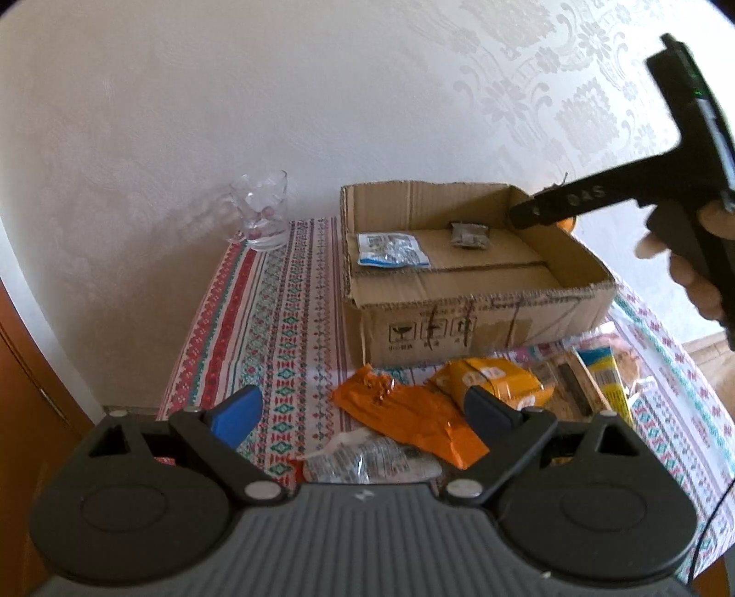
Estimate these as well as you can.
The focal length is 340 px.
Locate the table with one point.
column 257, row 322
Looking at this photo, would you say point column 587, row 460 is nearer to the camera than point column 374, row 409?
Yep.
